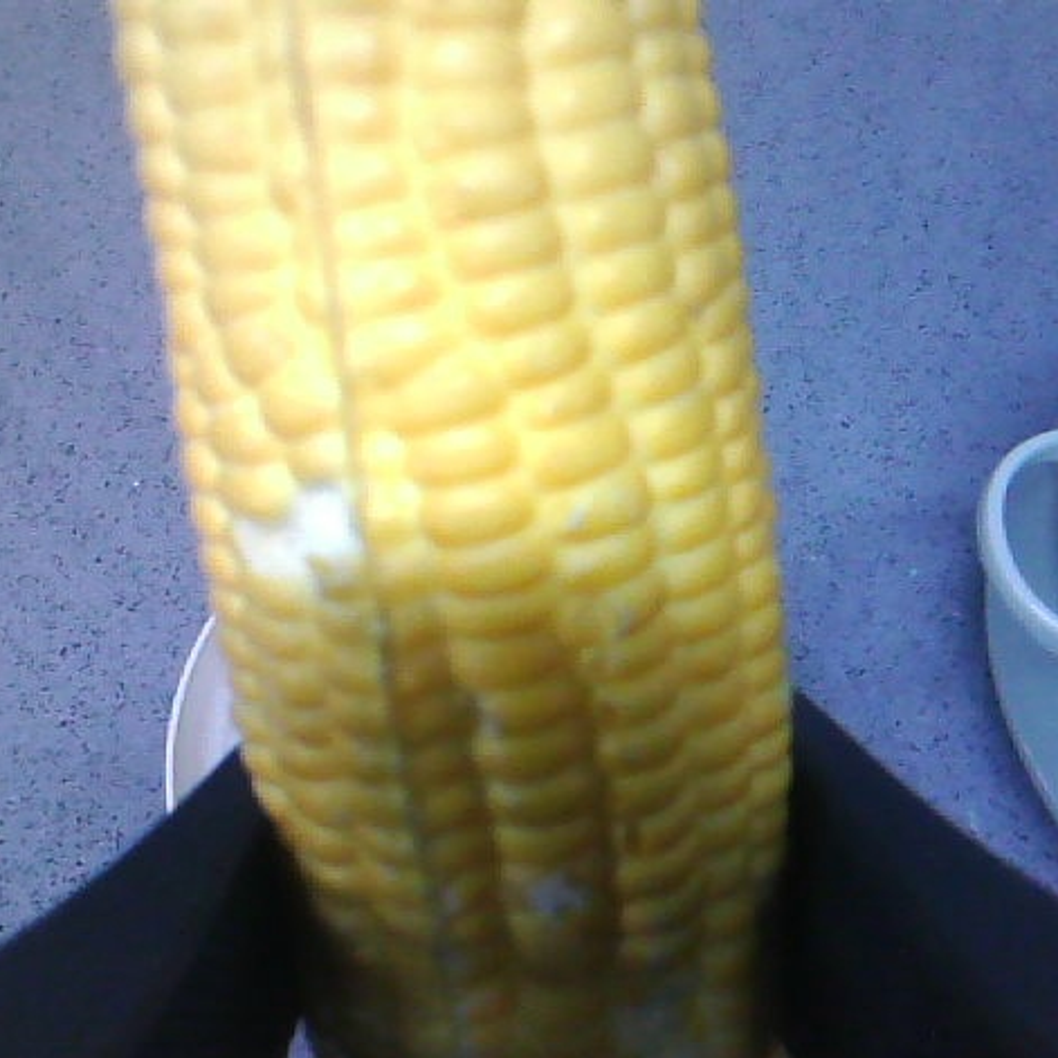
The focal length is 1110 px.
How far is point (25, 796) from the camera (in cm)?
40.1
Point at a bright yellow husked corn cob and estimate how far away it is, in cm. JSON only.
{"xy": [445, 219], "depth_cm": 7.2}
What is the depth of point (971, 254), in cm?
49.2
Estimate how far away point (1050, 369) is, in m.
0.46
